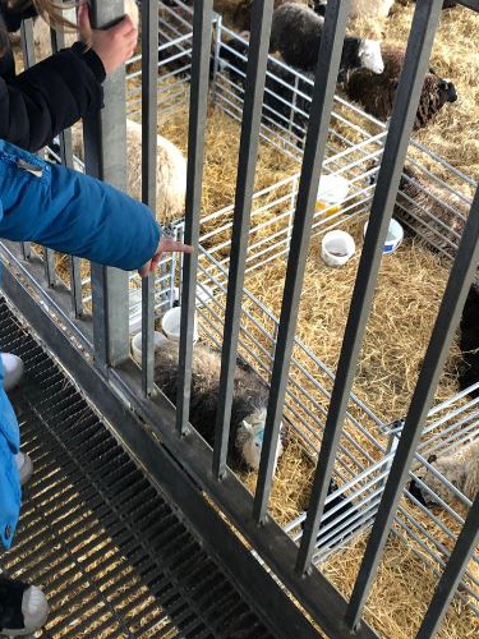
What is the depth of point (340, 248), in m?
3.434
